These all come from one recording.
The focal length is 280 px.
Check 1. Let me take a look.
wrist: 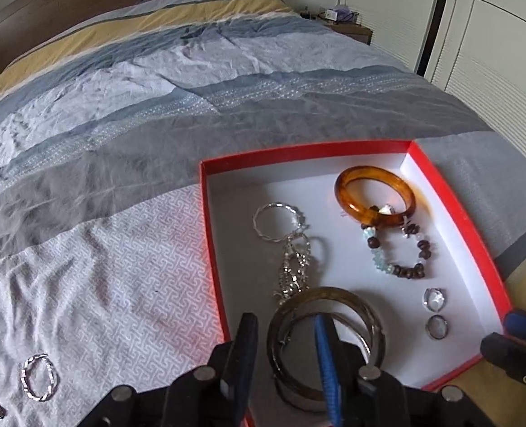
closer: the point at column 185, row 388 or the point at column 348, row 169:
the point at column 185, row 388
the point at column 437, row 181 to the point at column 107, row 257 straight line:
0.299 metres
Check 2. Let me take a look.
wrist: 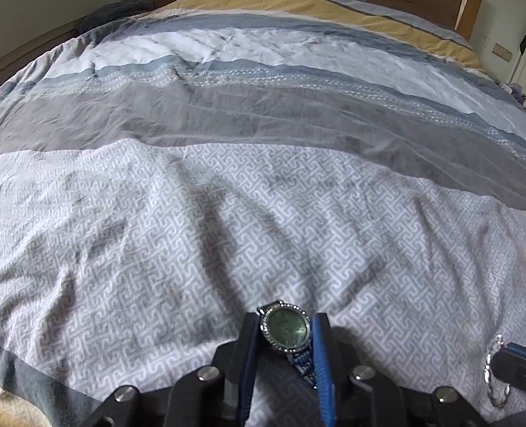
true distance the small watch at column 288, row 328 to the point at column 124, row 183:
0.141 metres
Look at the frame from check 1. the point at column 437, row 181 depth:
0.217 metres
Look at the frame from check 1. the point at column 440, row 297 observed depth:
0.182 metres
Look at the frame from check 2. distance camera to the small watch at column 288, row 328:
0.109 metres
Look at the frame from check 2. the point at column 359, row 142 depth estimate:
0.216 metres
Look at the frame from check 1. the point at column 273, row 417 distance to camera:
0.135 metres
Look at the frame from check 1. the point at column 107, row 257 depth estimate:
0.210 metres
